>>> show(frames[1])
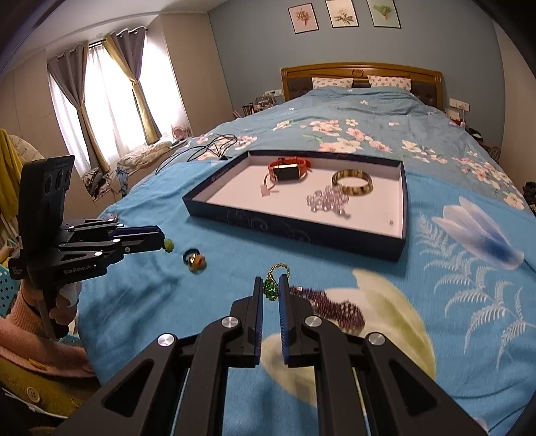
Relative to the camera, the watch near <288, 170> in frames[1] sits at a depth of 32 cm.
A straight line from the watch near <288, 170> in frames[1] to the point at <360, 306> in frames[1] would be 23 cm long.
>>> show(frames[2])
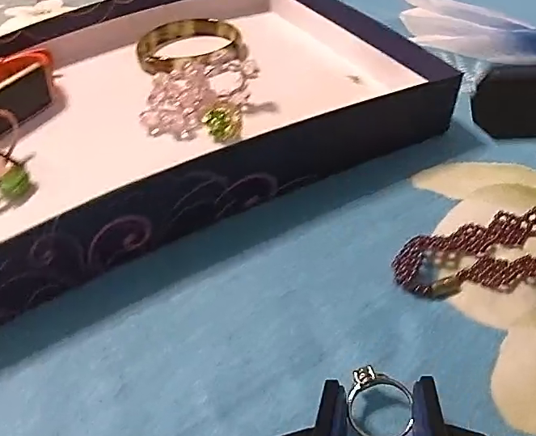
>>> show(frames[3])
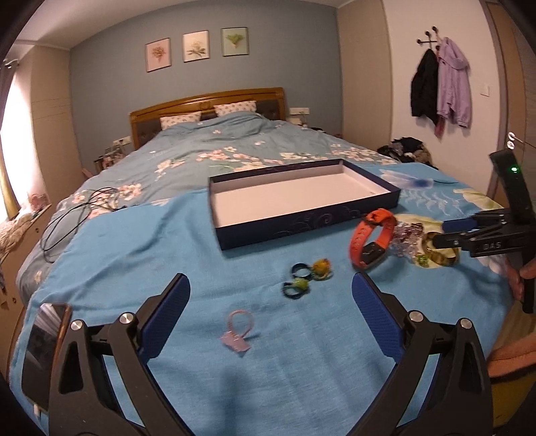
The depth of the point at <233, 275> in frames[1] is 20 cm.
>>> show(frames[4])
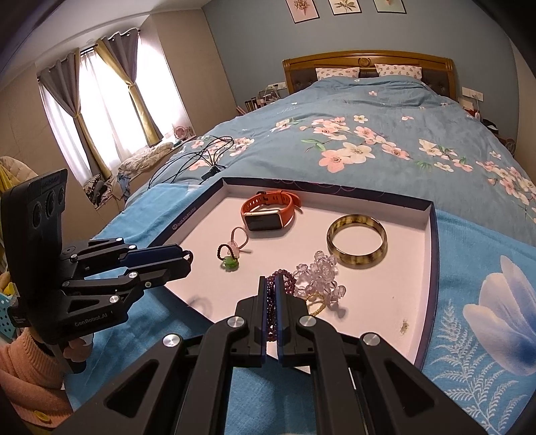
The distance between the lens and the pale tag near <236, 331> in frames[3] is 15 cm.
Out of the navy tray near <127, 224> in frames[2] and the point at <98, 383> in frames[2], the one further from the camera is the navy tray near <127, 224> in frames[2].
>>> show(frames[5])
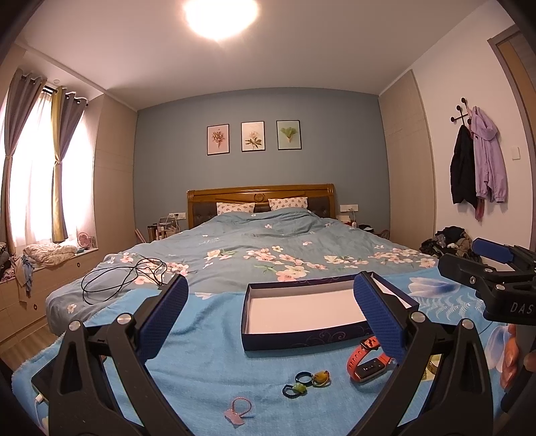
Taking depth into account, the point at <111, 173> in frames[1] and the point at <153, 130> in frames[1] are 80 cm apart.
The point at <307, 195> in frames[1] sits 29 cm from the camera.
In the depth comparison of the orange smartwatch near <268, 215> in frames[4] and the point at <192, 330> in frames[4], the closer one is the point at <192, 330> in frames[4].
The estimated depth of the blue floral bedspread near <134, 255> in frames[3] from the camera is 23 cm.
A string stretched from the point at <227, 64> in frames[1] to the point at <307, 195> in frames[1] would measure 304 cm.
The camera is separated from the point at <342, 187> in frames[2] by 20 cm.
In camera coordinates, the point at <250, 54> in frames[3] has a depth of 183 cm.
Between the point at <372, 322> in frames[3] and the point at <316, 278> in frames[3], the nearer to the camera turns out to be the point at <372, 322> in frames[3].
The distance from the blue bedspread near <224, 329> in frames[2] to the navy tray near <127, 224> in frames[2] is 5 cm.
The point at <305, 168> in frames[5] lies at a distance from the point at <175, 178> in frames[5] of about 169 cm.
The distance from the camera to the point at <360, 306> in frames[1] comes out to 15 cm.
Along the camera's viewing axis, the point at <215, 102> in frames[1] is 238 cm out.
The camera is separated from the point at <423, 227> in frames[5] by 182 cm.
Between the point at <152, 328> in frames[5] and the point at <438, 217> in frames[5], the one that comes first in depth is the point at <152, 328> in frames[5].
